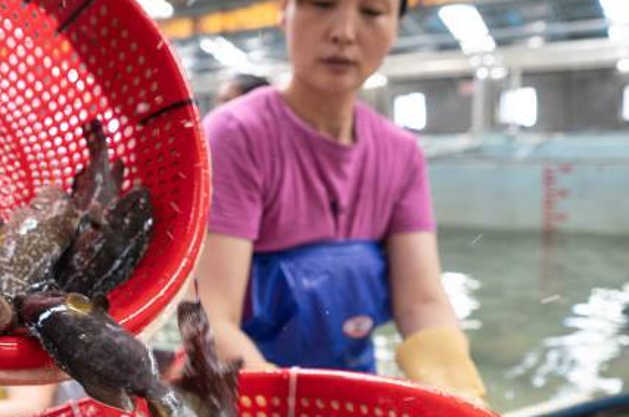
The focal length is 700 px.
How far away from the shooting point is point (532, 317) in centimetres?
655

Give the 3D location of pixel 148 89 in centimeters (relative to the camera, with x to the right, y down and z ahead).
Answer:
(-35, -25, 146)

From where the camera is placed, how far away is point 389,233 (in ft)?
8.03

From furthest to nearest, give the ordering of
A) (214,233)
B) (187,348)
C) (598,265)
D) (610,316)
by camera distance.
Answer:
(598,265) > (610,316) > (214,233) > (187,348)

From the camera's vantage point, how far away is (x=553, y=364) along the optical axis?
5.21m

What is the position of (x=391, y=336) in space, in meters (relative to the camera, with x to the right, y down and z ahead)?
(0.63, 1.08, 5.82)

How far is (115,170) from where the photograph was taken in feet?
4.80

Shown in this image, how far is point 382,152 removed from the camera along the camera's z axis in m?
2.39

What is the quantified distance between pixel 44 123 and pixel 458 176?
11977 mm

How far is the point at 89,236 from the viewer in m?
1.31

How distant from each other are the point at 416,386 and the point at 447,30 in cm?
1855

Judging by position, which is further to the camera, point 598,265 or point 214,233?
point 598,265

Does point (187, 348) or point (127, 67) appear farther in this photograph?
point (127, 67)

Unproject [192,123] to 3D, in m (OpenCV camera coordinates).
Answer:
(-0.25, -0.17, 1.40)

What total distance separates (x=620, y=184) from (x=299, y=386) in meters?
11.2

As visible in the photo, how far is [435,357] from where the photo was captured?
207 centimetres

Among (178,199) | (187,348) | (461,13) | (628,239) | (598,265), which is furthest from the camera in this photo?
(461,13)

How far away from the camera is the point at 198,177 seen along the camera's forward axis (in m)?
1.33

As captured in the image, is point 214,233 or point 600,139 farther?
point 600,139

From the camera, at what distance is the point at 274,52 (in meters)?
18.6

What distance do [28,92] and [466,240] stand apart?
34.0 feet

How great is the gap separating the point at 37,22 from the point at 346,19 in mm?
939

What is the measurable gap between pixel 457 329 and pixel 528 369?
10.7 feet
